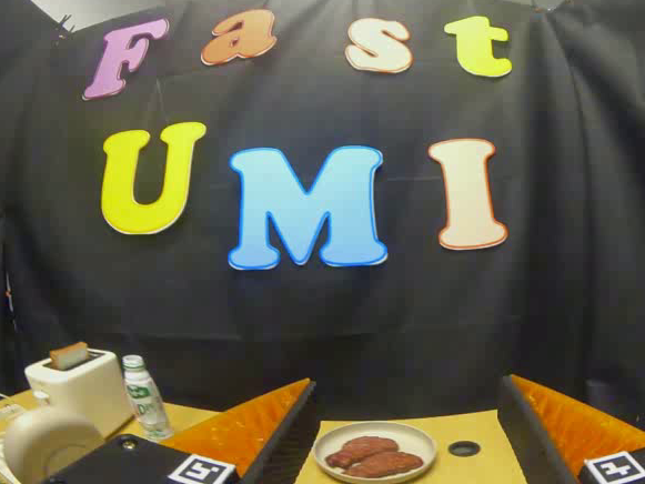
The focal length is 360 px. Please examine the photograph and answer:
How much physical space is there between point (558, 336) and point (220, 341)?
824 millimetres

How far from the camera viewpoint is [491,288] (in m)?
0.782

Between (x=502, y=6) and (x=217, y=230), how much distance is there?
3.916 feet

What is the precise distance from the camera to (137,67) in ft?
2.888

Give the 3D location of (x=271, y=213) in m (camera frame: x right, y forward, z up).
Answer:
(-0.118, 0.823, 0.072)

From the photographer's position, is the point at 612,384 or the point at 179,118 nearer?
the point at 612,384

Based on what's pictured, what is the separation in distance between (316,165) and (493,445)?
764 millimetres

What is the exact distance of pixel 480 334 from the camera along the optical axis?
0.773 m

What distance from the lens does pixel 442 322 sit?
2.569 ft

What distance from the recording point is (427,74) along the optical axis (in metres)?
0.846

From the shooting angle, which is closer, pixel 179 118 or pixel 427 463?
pixel 427 463

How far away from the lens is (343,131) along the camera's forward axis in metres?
0.837

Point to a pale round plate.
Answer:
(50, 443)

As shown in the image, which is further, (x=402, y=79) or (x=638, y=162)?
(x=402, y=79)

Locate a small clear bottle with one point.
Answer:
[147,400]

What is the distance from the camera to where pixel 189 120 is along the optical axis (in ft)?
2.805

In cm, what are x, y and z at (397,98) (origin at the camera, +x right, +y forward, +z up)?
(17.3, 84.1, 41.9)

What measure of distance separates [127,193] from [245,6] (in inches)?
28.53

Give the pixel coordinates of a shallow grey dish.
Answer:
[375,454]

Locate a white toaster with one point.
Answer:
(82, 387)

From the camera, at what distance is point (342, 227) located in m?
0.815
